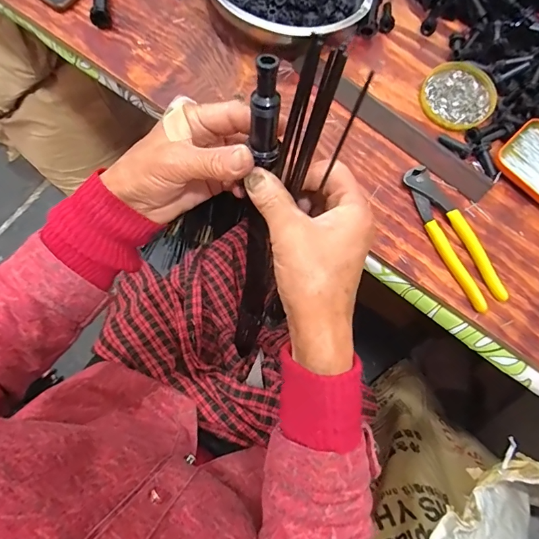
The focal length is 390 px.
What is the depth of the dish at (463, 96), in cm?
46.0
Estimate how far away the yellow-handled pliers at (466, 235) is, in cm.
41.6
